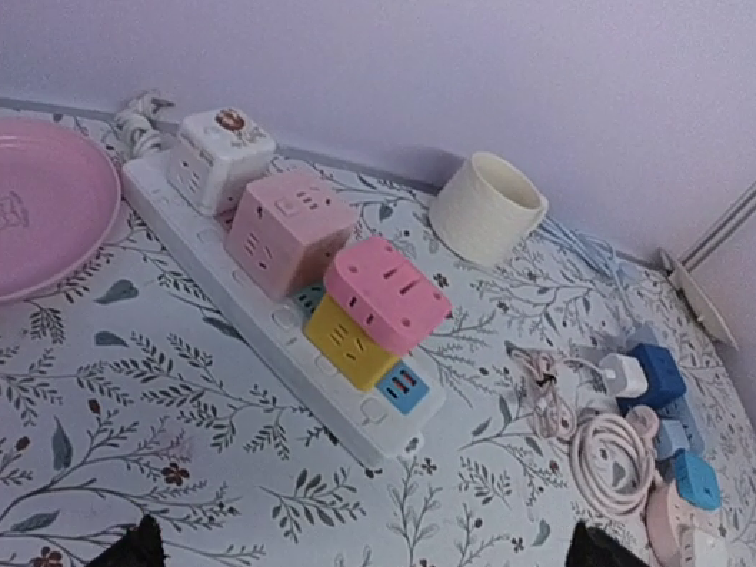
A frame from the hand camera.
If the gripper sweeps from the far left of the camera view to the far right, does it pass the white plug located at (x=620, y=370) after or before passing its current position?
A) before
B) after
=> B)
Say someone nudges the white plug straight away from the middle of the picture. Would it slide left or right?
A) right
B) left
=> A)
